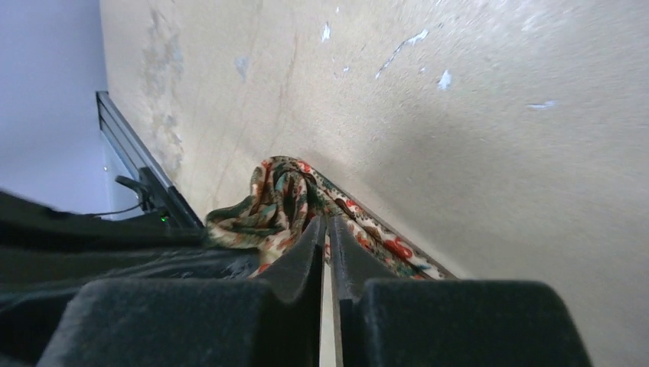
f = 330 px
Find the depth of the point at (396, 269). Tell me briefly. 16.2 centimetres, roughly.
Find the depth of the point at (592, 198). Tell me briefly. 10.7 centimetres, roughly.
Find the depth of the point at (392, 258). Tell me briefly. 16.5 centimetres, roughly.
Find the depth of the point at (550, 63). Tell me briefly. 10.7 centimetres, roughly.
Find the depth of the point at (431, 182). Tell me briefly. 14.8 centimetres, roughly.
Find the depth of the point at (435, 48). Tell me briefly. 13.2 centimetres, roughly.
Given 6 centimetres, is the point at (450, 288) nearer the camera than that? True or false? True.
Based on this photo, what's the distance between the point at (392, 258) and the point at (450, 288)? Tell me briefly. I'd say 13.5 centimetres.
